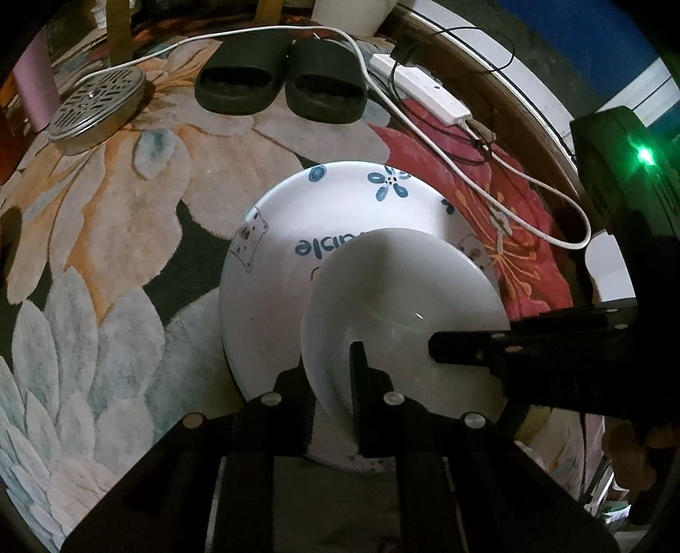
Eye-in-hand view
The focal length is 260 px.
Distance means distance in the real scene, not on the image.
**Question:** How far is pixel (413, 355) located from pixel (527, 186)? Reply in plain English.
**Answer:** Taking depth into account, pixel (413, 355) and pixel (527, 186) are 45.1 cm apart.

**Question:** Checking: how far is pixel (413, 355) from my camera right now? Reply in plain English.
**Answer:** The distance from the camera to pixel (413, 355) comes out to 14.6 cm.

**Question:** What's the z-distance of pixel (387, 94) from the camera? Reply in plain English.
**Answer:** The camera is separated from pixel (387, 94) by 31.3 cm.

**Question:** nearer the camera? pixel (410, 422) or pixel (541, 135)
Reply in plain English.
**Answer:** Weighing pixel (410, 422) against pixel (541, 135) for camera distance, the nearer is pixel (410, 422).

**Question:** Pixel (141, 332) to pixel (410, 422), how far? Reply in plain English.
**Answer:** Pixel (141, 332) and pixel (410, 422) are 17.3 cm apart.

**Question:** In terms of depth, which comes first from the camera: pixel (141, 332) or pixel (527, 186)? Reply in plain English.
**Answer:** From the camera's viewpoint, the closer of pixel (141, 332) and pixel (527, 186) is pixel (141, 332).

